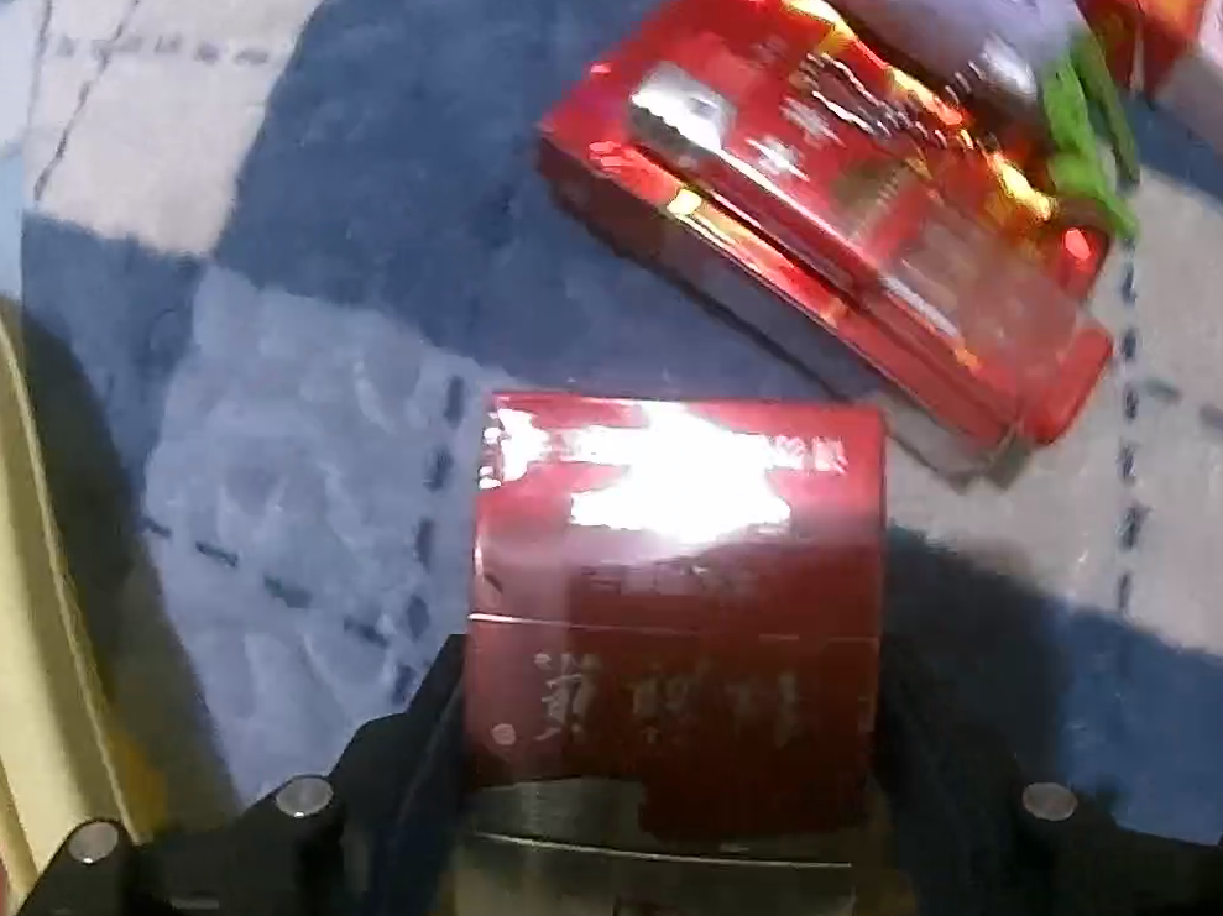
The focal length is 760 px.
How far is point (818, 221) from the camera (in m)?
0.106
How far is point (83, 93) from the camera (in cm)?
13.7
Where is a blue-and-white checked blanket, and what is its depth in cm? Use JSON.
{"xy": [257, 200], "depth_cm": 13.1}
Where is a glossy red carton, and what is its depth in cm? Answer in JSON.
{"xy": [677, 569], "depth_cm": 9.3}
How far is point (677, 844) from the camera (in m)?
0.090
